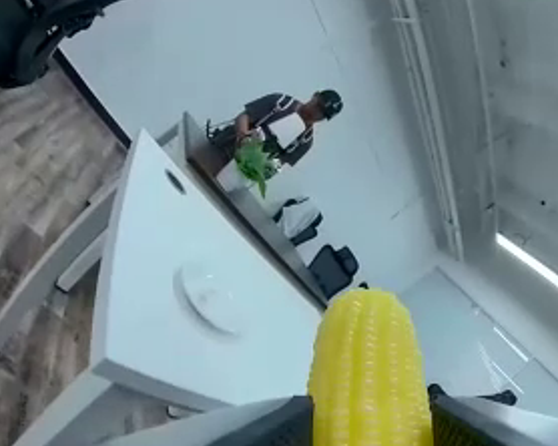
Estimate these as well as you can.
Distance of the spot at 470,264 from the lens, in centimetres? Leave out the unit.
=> 424.2
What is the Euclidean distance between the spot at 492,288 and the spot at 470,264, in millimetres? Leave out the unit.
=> 594
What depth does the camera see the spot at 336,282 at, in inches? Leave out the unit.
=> 115.0
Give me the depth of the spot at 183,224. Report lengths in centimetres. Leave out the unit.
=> 56.8
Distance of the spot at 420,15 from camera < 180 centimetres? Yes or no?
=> No.
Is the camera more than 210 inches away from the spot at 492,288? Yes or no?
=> No.
